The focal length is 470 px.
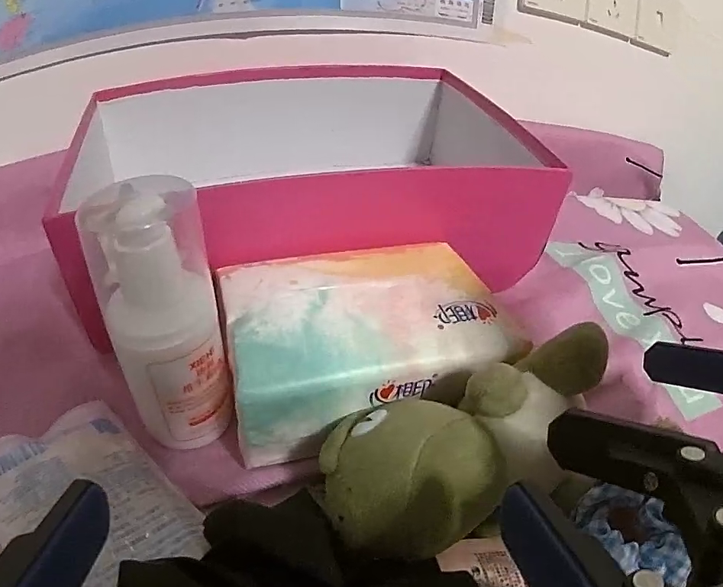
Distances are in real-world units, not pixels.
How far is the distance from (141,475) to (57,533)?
0.101m

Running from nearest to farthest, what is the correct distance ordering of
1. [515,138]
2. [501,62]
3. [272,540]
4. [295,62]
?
[272,540]
[515,138]
[295,62]
[501,62]

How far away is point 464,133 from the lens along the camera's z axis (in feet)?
1.175

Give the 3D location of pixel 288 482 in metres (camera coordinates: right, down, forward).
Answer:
(-0.030, 0.079, 0.184)

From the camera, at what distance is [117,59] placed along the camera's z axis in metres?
0.313

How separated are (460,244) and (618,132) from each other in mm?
401

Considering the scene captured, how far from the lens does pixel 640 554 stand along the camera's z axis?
134 mm

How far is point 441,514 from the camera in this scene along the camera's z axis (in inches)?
5.34

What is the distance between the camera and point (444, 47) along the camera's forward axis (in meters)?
0.395

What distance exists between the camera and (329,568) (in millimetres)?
106

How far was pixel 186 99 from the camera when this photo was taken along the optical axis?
1.033ft

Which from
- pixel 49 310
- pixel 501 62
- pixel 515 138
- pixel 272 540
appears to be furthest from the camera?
pixel 501 62

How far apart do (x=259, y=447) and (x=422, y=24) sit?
1.241 feet

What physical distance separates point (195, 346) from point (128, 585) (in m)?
0.094

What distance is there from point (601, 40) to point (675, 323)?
0.328m

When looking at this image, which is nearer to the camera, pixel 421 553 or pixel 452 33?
pixel 421 553

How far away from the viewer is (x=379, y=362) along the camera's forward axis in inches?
6.88

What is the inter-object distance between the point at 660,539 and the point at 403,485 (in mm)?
108

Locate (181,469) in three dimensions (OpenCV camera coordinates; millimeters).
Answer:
(-78, 76, 184)

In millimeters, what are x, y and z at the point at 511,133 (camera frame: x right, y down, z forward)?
(105, -111, 301)

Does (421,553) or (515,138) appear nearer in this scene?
(421,553)

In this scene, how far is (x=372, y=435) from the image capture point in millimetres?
155

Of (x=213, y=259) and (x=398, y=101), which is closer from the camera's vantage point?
(x=213, y=259)
